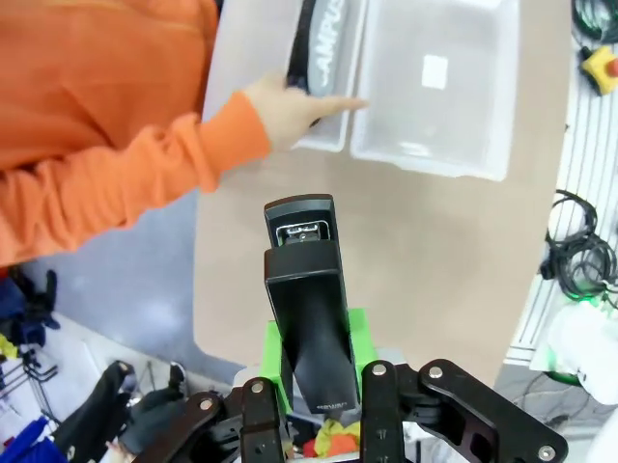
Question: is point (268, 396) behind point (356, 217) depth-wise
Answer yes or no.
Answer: No

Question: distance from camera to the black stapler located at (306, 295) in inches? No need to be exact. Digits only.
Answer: 5

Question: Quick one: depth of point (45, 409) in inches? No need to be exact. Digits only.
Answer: 101

